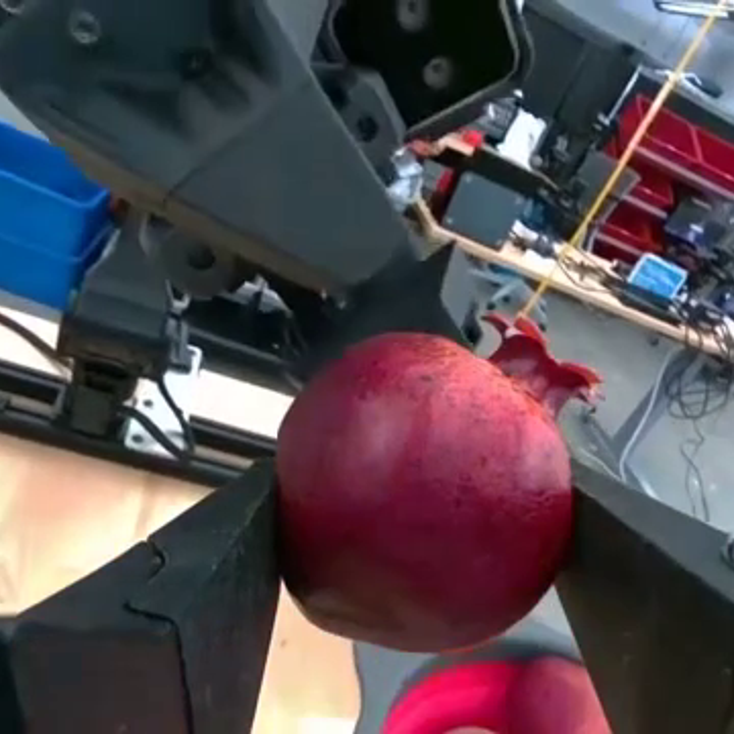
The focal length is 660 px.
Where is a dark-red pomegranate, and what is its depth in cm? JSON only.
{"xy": [425, 490], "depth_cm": 8.3}
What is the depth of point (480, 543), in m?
0.084
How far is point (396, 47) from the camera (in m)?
0.183
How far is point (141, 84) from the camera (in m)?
0.120
